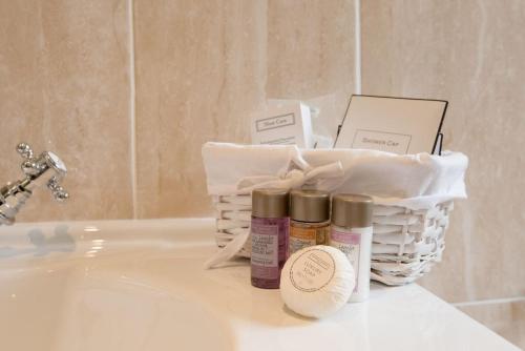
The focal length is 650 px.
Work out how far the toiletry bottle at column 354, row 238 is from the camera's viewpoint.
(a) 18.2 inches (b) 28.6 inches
(a) 18.2 inches
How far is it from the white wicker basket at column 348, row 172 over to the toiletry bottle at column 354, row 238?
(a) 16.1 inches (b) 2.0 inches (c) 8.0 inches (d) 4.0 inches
(b) 2.0 inches
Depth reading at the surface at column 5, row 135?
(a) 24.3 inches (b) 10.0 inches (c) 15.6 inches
(a) 24.3 inches
